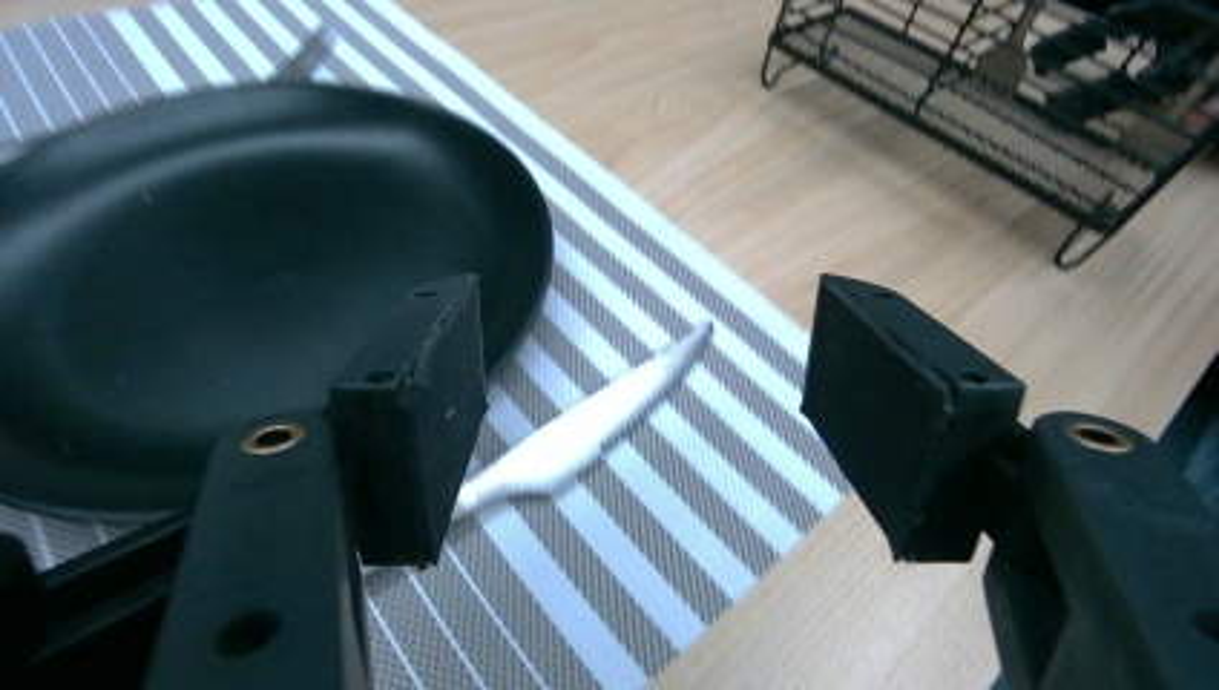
> Any idea how wide the knife is?
The true width of the knife is 0.8 in.
> Is it the basket or the knife that's farther from the camera?
Checking the basket against the knife, the farther from the camera turns out to be the basket.
> Work out how far the knife at x=590, y=426 is from the basket at x=993, y=122.
The knife and the basket sit about 13.6 in from each other.
